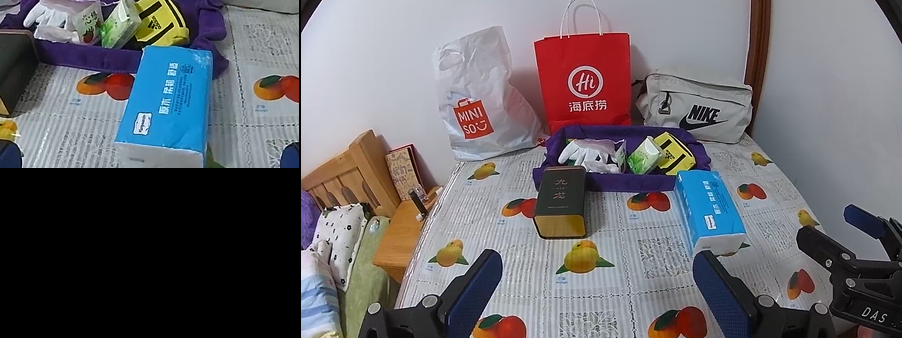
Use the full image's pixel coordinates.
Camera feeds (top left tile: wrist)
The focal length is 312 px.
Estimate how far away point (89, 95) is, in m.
0.417
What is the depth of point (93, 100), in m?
0.409
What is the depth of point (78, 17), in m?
0.454
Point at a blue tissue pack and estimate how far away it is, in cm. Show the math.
Location: (170, 105)
Edges: (124, 111), (208, 115)
Span in the image = √((208 − 124)² + (115 − 111)²) = 84 px
Physical span ≈ 8.6 cm
Distance = focal length × physical span / span in the image = 312 × 8.6 / 84 = 31.9 cm
